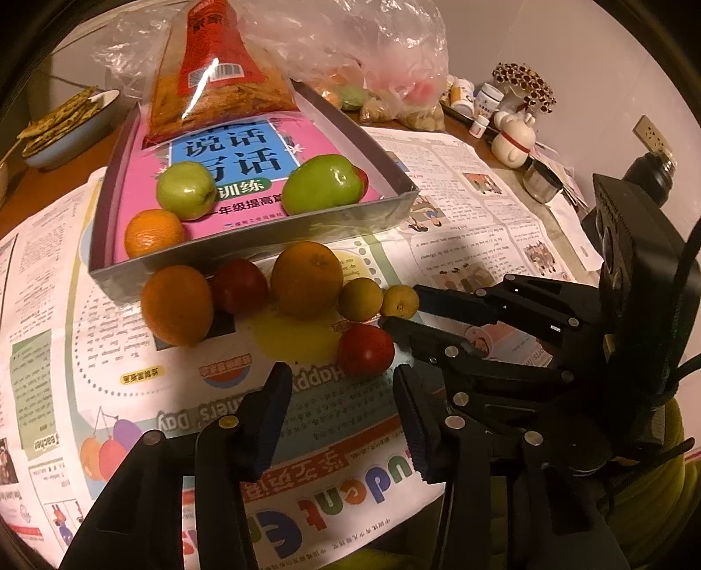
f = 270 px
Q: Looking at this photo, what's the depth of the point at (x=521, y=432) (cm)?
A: 8.3
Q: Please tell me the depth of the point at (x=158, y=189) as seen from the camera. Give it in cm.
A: 13.5
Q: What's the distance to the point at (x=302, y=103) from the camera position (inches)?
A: 10.6
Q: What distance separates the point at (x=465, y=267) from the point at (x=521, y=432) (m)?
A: 0.158
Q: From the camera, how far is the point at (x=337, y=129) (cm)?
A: 24.3
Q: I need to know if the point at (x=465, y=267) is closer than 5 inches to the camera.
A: no
